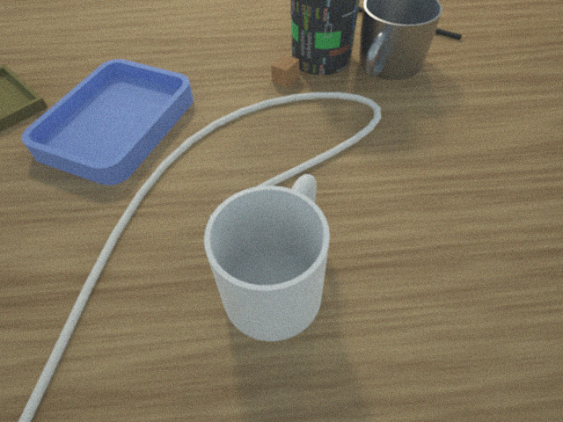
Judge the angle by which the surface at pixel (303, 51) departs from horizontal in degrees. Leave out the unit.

88

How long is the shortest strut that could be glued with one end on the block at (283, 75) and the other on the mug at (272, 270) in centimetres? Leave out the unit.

17.9

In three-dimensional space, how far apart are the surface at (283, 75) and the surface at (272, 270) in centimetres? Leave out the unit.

23.0

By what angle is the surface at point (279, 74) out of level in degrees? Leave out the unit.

89

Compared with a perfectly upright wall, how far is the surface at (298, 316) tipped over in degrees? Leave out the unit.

0

